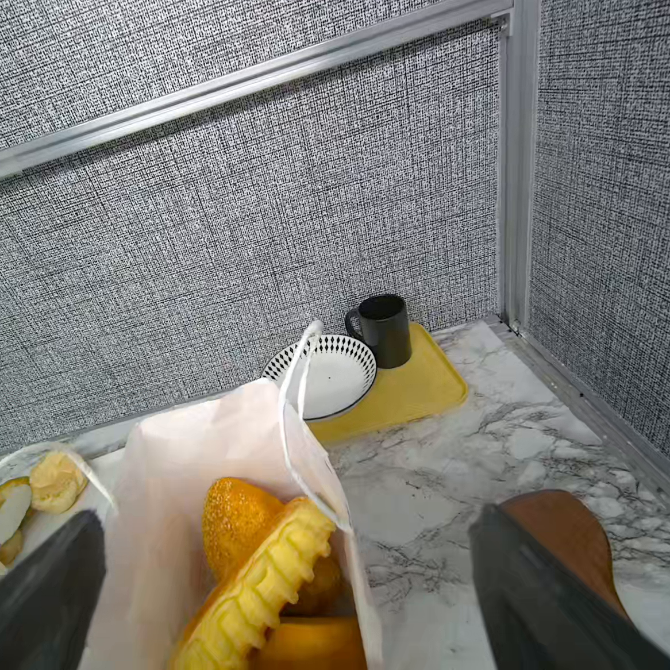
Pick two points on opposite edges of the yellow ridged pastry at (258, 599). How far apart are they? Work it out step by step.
Real size ≈ 4.3 cm
Edge pixels: (227, 575), (278, 614)
Apparent size = sqrt((278 - 227)^2 + (614 - 575)^2) = 64 px
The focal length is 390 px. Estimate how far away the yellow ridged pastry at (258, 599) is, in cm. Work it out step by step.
Distance = focal length * real size / apparent size = 390 * 4.3 / 64 = 26.2 cm
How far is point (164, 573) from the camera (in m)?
0.32
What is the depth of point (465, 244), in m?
0.71
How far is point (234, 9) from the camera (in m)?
0.52
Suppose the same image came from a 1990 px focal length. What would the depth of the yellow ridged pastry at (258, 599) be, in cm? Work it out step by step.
Distance = focal length * real size / apparent size = 1990 * 4.3 / 64 = 133.7 cm
